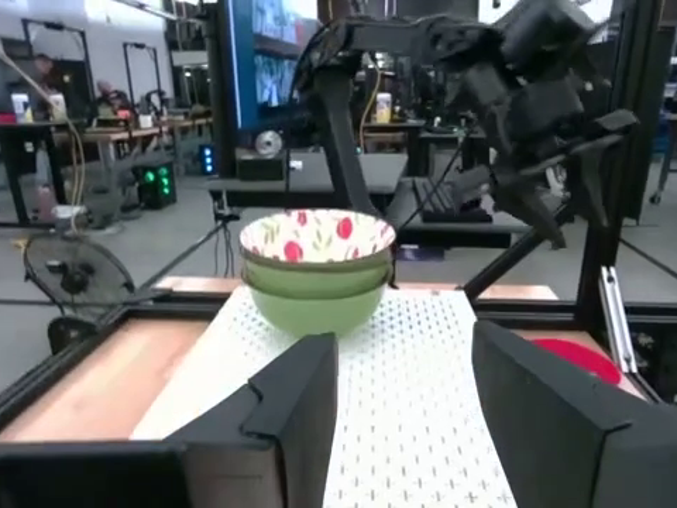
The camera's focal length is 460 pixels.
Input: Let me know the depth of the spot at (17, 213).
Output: Approximately 425.2 cm
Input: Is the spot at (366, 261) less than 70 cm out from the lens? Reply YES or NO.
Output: YES
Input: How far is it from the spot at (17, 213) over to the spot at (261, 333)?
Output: Approximately 483.3 cm
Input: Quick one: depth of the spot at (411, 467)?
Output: Approximately 23.7 cm
